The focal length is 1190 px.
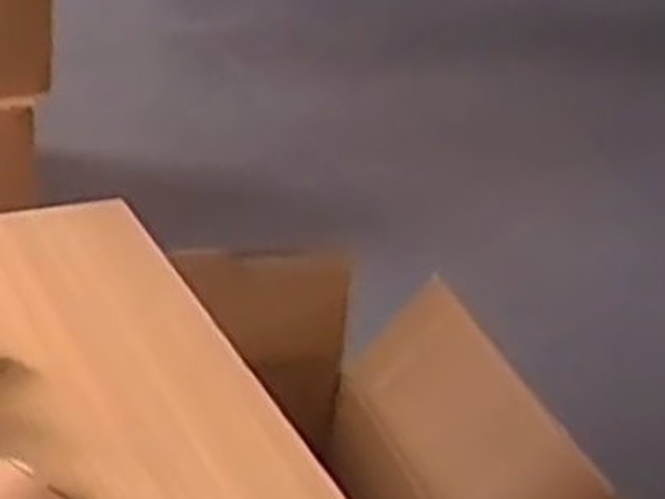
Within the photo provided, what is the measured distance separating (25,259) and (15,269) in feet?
0.047

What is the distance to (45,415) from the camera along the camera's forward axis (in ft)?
2.447

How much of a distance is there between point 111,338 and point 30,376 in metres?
0.066

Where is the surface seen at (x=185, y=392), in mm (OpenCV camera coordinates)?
(-98, 96, 786)

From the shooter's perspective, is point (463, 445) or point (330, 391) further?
point (330, 391)

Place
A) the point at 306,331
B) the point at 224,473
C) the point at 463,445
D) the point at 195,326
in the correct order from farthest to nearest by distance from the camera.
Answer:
the point at 306,331 > the point at 463,445 > the point at 195,326 > the point at 224,473

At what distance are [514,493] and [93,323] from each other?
0.546 metres

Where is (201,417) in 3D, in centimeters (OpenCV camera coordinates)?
(-8.5, 10.9, 76.7)

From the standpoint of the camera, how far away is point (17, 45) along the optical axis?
1875 mm

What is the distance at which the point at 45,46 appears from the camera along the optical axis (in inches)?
74.46

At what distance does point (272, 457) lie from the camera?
2.450 ft

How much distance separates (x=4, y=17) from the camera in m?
1.852

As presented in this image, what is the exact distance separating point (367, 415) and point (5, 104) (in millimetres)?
879

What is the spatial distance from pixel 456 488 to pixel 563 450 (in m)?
0.140

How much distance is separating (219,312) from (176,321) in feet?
1.831

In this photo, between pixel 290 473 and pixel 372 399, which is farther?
pixel 372 399

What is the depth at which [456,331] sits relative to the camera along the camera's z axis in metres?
1.317

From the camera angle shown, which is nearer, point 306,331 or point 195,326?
point 195,326

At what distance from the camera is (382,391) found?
4.546ft

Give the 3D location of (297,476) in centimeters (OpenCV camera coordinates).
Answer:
(-2.2, 14.0, 73.6)

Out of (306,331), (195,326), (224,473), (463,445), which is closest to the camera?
(224,473)

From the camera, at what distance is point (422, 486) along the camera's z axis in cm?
129.9

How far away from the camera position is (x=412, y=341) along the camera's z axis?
137.6 cm
